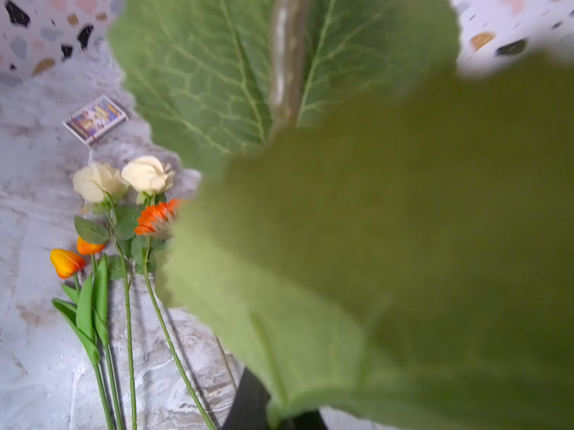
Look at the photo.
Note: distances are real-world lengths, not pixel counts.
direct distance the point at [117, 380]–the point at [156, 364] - 5.2 centimeters
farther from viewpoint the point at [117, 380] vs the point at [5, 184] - the point at [5, 184]
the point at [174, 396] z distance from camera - 33.8 centimeters
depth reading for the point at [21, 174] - 39.1 centimeters
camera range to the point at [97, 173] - 36.7 centimeters
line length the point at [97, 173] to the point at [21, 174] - 15.8 centimeters
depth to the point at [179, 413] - 33.3 centimeters
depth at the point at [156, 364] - 34.6 centimeters
